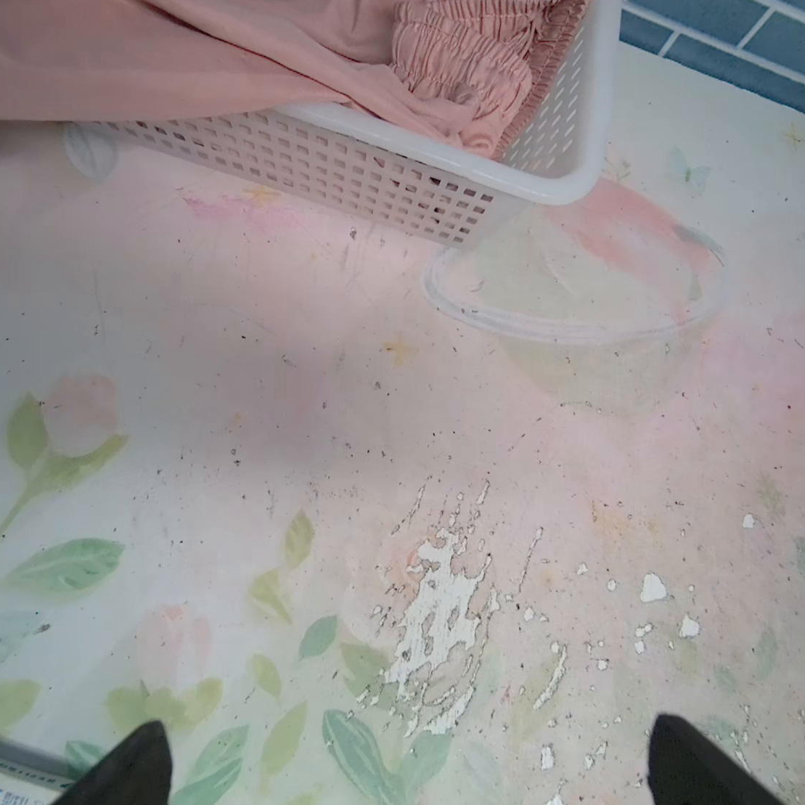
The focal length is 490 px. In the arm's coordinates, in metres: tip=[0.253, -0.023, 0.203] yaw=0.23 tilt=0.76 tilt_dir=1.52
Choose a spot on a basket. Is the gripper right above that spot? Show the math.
Basket: pixel (327, 152)
Going straight down, the gripper lands at: (314, 643)
Gap right in the image ≈ -0.010 m (measured parallel to the ground, though from here the point appears right of the landing spot)
Gap up in the image ≈ 0.247 m
Image right, in the arm's axes = (cos(yaw), sin(yaw)) = (cos(0.23), sin(0.23)) = (0.974, 0.228)
Image up, in the arm's axes = (-sin(yaw), cos(yaw)) = (-0.228, 0.974)
Move = gap right * image right + gap up * image up = -0.010 * (0.974, 0.228) + 0.247 * (-0.228, 0.974) = (-0.066, 0.238) m
New position = tip + move = (0.253, -0.023) + (-0.066, 0.238) = (0.187, 0.215) m
Length of the move = sqrt((-0.066)^2 + 0.238^2) = 0.247 m
Lined up (within 0.02 m)? 0.247 >= 0.02, so no
